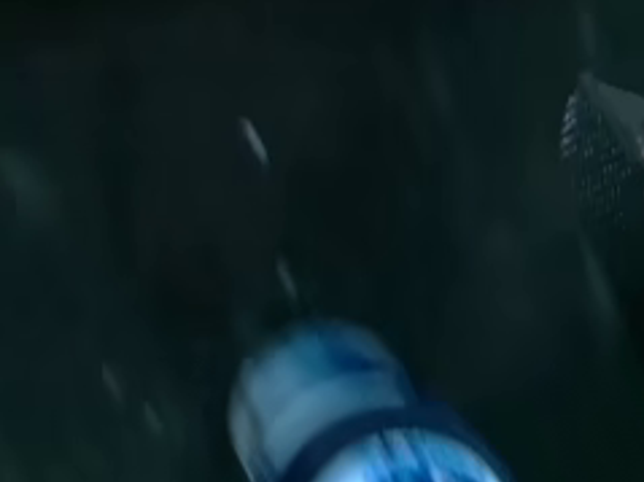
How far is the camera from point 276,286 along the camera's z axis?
232 mm

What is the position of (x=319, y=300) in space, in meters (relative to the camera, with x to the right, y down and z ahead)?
(-0.002, 0.015, 0.234)

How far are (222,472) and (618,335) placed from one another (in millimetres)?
112

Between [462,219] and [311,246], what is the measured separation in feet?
0.134

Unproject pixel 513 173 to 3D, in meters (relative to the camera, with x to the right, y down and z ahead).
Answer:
(0.050, -0.019, 0.243)

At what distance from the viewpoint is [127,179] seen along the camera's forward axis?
0.727 feet

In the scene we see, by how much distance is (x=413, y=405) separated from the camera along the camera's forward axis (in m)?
0.168

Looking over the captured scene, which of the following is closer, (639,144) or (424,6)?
(639,144)

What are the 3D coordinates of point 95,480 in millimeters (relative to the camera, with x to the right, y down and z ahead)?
(-59, 62, 225)

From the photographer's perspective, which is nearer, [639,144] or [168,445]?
[639,144]

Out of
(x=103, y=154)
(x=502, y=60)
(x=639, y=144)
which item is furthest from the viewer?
(x=502, y=60)

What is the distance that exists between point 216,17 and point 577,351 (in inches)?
5.15

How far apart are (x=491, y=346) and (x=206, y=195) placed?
0.281 feet

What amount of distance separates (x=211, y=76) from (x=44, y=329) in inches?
3.10

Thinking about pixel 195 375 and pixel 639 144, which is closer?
pixel 639 144

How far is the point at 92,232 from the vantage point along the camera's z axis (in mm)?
221

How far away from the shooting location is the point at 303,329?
0.768ft

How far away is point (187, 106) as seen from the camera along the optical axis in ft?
0.733

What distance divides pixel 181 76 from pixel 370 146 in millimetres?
53

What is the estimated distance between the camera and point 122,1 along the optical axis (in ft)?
0.715

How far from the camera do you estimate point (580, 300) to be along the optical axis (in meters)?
0.250

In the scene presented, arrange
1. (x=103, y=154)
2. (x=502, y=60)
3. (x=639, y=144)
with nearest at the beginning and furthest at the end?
(x=639, y=144)
(x=103, y=154)
(x=502, y=60)

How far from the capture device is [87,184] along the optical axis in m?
0.219
